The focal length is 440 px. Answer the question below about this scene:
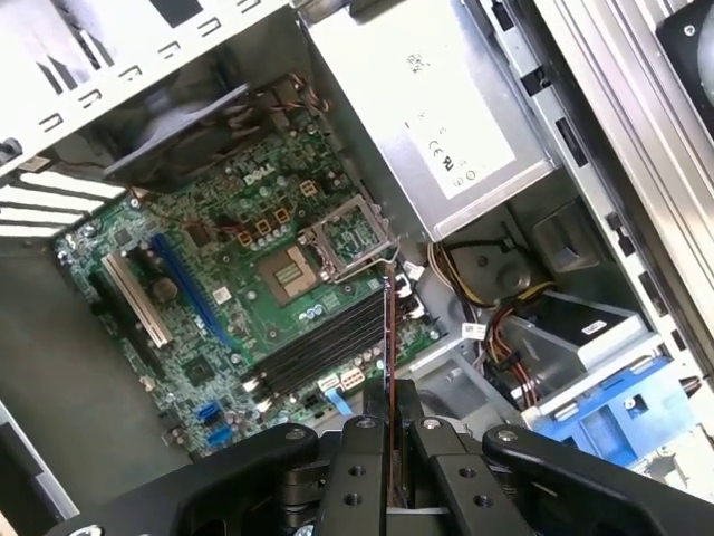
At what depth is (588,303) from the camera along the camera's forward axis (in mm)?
289

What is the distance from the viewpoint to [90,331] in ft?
1.183

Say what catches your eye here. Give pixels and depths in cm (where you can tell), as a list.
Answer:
- open processor socket [296,262]: 37.5 cm
- ram stick [389,336]

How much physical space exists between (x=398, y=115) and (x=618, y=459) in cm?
22.2

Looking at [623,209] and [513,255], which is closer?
[623,209]

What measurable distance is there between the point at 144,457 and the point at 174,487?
298 millimetres

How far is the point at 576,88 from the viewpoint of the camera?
0.715 ft

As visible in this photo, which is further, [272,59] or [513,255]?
[513,255]

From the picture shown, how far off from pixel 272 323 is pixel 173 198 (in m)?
0.134

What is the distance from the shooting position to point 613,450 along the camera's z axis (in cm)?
24.2

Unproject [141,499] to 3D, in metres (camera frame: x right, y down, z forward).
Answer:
(-0.041, 0.042, 0.082)

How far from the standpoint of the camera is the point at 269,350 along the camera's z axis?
1.251 ft

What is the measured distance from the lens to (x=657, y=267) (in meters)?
0.228

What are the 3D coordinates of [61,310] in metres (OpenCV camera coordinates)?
(-0.233, 0.030, 0.343)

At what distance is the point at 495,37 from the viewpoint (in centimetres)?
22.2

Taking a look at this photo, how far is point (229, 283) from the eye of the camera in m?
0.376

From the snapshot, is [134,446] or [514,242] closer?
[134,446]
